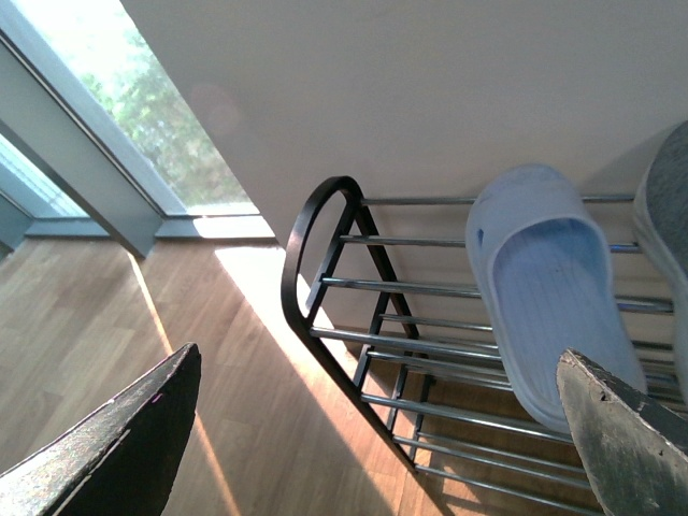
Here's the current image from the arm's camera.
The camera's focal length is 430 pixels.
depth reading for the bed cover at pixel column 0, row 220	not visible
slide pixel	column 548, row 291
